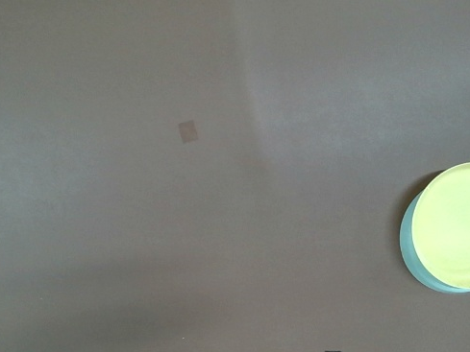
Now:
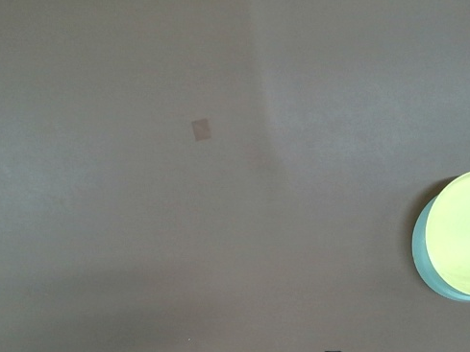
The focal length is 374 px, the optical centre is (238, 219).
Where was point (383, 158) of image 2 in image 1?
[370, 155]
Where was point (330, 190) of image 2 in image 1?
[317, 188]
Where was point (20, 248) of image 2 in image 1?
[14, 254]
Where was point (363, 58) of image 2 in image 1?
[347, 55]
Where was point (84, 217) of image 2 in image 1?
[75, 221]
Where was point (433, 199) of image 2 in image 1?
[420, 193]
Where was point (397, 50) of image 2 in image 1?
[380, 46]
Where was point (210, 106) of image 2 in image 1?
[195, 108]
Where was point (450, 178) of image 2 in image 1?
[436, 173]
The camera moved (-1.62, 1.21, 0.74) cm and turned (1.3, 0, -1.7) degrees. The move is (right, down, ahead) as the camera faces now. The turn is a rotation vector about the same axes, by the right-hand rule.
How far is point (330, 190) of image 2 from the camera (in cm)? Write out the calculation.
Same point in image 1: (317, 188)
Lens distortion: small
Corrected for the turn = (317, 188) rotated by (-1.3, 0, 1.7) degrees = (318, 199)
Disparity in x = 318 - 330 = -12 px
Pixels from centre = 318 - 238 = 80 px
Depth = (focal length * move right - pixels from centre * move ahead) / disparity = (374 * (-1.62) - 80 * 0.74) / (-12) = (-605.88 - 59.2) / (-12) = -665.08 / (-12) = 55.4 cm
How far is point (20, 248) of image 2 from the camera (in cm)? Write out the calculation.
Same point in image 1: (14, 254)
Lens distortion: small
Corrected for the turn = (14, 254) rotated by (-1.3, 0, 1.7) degrees = (12, 256)
Disparity in x = 12 - 20 = -8 px, too small to triangulate
Depth ~ 56.3 cm
